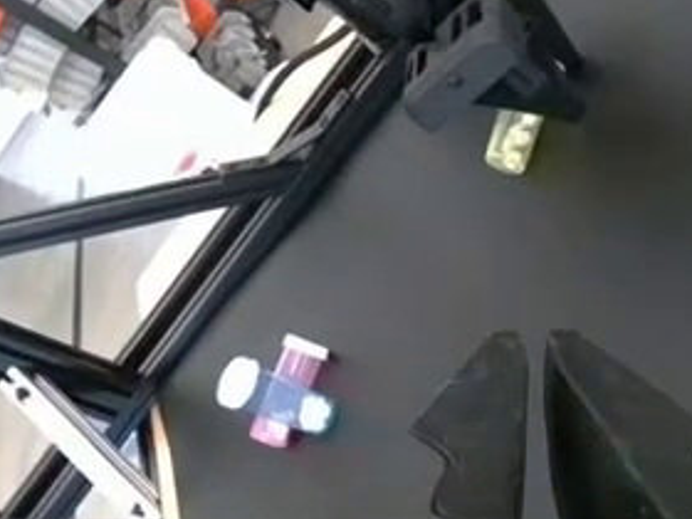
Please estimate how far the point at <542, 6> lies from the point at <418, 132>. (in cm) 14.8 centimetres
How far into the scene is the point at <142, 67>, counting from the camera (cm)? 226.5 centimetres
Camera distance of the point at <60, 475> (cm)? 67.9 centimetres
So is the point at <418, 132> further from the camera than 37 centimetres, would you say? yes
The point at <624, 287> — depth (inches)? 12.9 inches
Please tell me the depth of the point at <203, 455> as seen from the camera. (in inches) 21.6 inches
